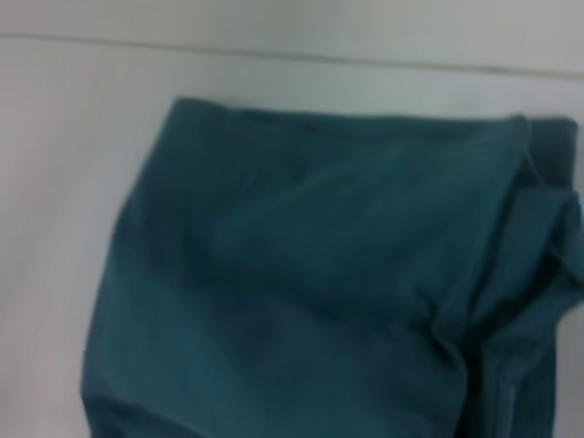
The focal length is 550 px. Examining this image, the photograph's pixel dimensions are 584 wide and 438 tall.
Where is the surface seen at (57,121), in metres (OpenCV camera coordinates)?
(-0.194, -0.081, 0.451)

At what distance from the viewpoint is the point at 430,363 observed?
30.0cm

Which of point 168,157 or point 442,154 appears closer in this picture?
point 442,154

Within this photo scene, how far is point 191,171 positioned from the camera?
39.3 centimetres

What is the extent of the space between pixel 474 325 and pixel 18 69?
0.432 meters

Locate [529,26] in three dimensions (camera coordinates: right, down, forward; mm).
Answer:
(146, -124, 353)

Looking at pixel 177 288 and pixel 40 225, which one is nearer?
pixel 177 288

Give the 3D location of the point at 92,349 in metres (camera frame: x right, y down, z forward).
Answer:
(-0.134, 0.084, 0.365)

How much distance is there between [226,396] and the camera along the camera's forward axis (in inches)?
12.91

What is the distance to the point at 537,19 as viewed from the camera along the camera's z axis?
1.156 feet

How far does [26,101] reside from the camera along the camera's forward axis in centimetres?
47.1

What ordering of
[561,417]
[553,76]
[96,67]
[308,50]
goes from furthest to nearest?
[96,67], [308,50], [553,76], [561,417]

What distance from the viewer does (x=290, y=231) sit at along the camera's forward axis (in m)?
0.353

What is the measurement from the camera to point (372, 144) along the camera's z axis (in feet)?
1.167

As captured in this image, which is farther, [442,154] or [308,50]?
[308,50]

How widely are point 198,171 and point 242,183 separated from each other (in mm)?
37

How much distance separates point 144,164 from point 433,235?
0.216 metres

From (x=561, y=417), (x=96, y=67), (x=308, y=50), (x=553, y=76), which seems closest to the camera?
(x=561, y=417)

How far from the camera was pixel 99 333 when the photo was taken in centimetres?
36.8

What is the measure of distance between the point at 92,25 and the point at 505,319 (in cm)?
40.5

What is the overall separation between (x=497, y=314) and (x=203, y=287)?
17.9 cm

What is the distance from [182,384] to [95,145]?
0.202 meters

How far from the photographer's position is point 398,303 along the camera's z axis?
12.45 inches
